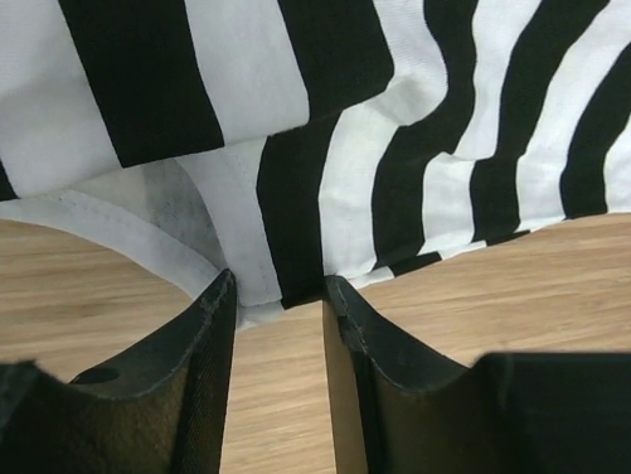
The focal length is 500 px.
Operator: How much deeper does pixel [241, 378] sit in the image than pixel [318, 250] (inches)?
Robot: 1.1 inches, approximately.
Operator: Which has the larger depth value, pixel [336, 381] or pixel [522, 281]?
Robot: Pixel [522, 281] is further.
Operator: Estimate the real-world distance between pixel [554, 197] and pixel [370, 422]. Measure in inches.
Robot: Close to 5.5 inches.
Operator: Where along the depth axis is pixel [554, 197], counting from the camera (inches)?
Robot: 7.1 inches from the camera.
